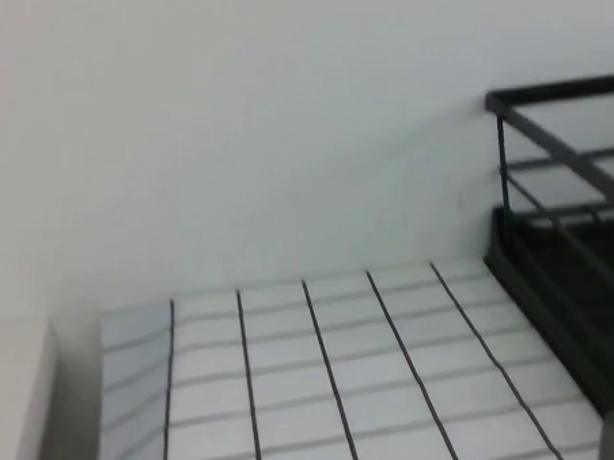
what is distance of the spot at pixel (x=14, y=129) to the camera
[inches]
It's about 20.4 in away.

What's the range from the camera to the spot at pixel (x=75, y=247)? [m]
Roughly 0.557 m from the viewpoint.

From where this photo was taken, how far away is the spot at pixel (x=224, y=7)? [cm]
Depth: 50.8 cm.

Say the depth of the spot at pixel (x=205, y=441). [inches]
The depth is 17.0 in.

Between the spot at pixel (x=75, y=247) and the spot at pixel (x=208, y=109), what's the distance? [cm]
Roughly 12.9 cm in a straight line.

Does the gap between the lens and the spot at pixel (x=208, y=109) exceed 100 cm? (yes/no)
no

